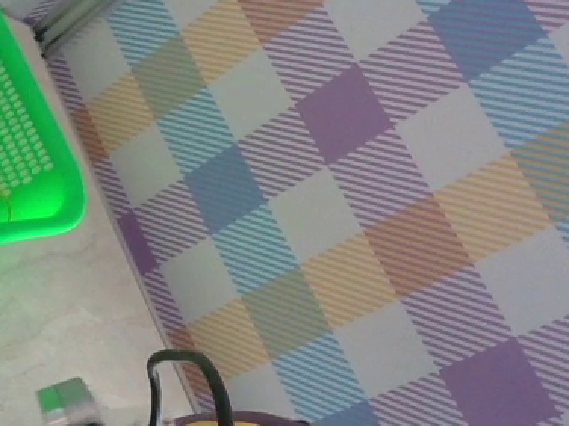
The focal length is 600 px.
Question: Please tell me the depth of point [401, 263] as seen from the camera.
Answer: 688 millimetres.

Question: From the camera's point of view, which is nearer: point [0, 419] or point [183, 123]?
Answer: Point [0, 419].

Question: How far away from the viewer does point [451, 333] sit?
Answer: 669 millimetres.

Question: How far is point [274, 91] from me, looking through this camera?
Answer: 743 millimetres.

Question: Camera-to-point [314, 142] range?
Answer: 725 millimetres.

